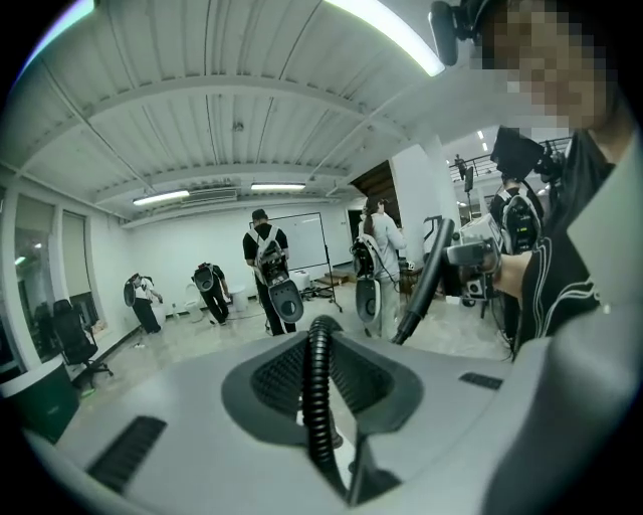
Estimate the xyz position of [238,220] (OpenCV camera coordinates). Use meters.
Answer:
(-2.030, -0.938, 3.506)

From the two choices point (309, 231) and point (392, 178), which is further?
point (392, 178)

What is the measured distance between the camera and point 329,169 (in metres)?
2.99

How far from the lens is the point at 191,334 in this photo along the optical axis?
2012 millimetres

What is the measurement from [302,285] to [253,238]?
100.06 inches

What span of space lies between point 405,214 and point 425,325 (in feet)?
6.21

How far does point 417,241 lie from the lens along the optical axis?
251.9 centimetres

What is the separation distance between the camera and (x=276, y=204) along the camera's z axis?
12.654 feet

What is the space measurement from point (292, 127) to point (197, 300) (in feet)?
11.94

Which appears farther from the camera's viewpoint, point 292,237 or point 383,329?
point 292,237

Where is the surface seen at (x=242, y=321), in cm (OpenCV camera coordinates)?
(-140.5, 116.8, 249.6)

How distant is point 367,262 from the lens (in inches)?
52.82

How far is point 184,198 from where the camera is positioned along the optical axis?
241.1cm

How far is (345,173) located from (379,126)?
1.66 metres

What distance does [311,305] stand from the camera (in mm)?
2825

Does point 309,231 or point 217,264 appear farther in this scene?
point 217,264

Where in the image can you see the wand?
[423, 293]

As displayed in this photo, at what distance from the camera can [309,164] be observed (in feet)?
9.10
